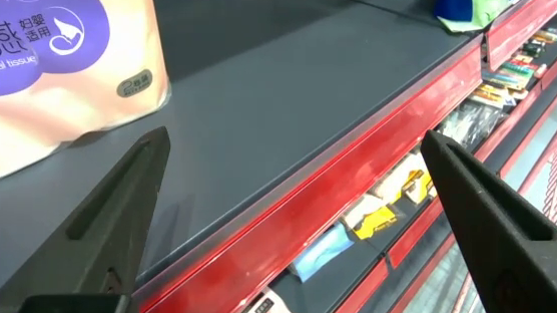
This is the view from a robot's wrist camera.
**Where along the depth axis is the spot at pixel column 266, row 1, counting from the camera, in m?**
0.376 m

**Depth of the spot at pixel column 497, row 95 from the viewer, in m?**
0.856 m

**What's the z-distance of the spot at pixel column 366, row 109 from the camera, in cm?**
22.4 cm

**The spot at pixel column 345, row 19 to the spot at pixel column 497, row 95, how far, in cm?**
72.3 cm

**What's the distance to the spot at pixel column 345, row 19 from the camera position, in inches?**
13.2 in

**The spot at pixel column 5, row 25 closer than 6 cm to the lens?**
nope

